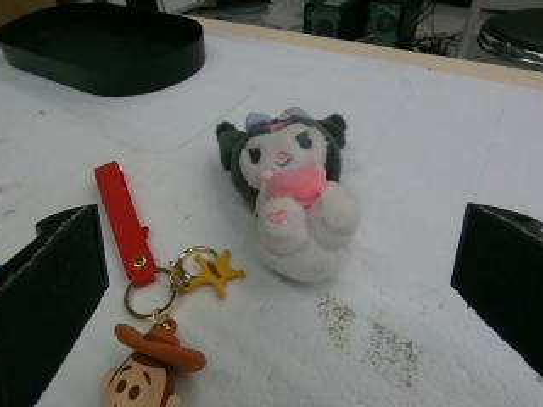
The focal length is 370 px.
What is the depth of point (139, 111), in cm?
34.3
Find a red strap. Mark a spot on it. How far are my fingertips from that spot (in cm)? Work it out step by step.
Where the fingertips would meet: at (268, 224), depth: about 11.2 cm
Red strap: at (124, 223), depth: about 22.0 cm
Ahead = object depth - fingertip depth = 22.0 - 11.2 = 10.8 cm
Right of the fingertips: about -7.7 cm
Down from the fingertips: about 0.5 cm
Straight-line distance = sqrt(ahead^2 + right^2 + down^2) = sqrt(10.8^2 + (-7.7)^2 + 0.5^2) = 13.3 cm
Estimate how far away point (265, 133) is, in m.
0.209
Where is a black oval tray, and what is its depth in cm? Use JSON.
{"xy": [102, 48], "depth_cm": 46.7}
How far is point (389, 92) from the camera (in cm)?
33.2
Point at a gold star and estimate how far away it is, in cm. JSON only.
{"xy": [214, 273], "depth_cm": 20.1}
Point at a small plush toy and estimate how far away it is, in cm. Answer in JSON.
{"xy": [292, 192], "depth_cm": 16.9}
